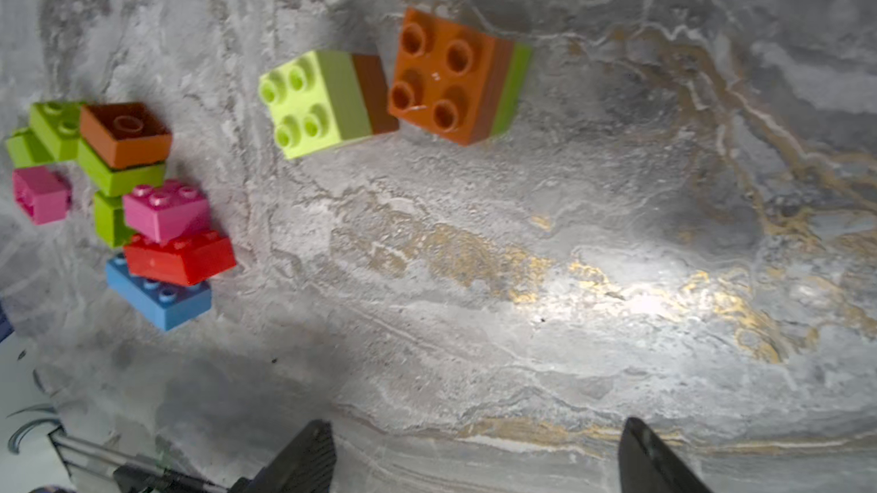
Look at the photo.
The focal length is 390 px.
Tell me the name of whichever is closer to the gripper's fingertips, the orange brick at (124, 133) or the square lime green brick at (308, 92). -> the square lime green brick
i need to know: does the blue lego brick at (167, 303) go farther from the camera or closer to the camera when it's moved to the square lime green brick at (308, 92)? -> closer
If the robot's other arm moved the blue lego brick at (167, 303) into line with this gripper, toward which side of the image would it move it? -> right
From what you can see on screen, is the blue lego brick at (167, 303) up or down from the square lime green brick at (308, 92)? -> down
